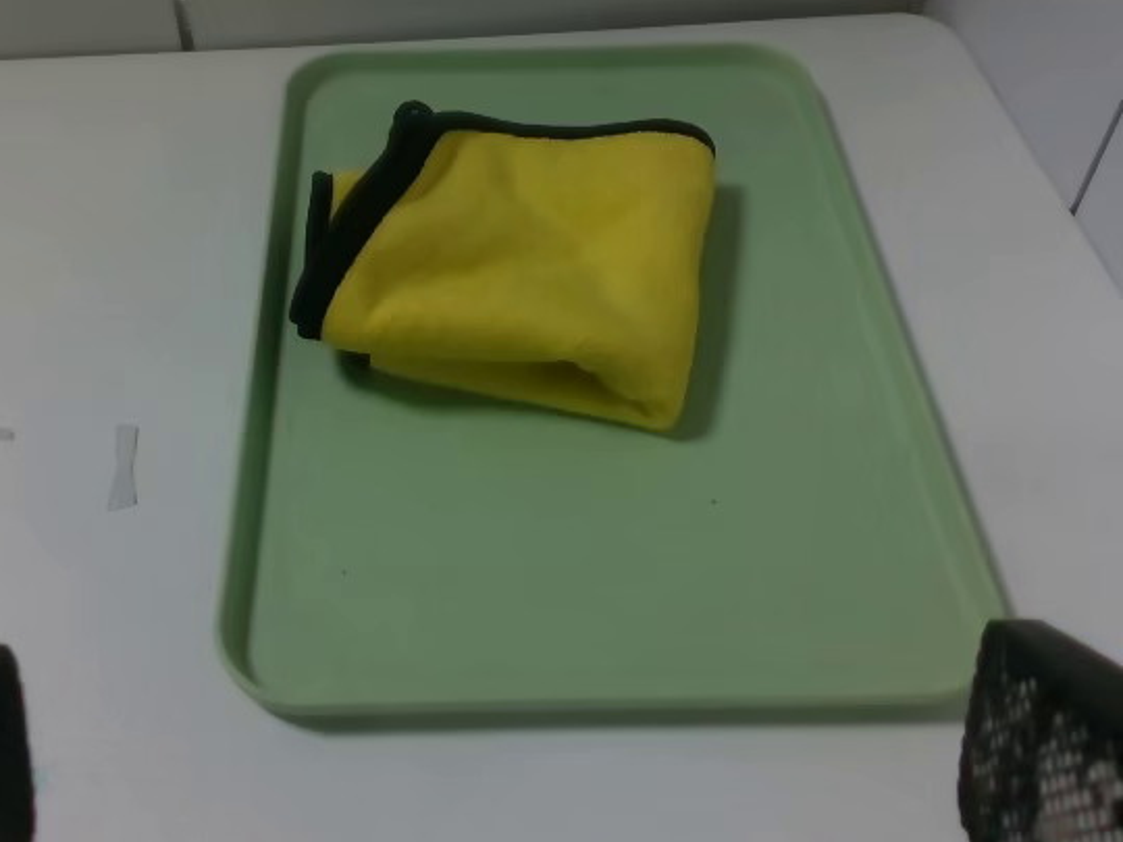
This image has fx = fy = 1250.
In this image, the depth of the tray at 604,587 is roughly 17.3 inches.
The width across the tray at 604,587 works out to 10.4 inches.
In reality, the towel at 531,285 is 6.4 inches wide.
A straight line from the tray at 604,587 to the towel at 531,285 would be 4.9 inches long.
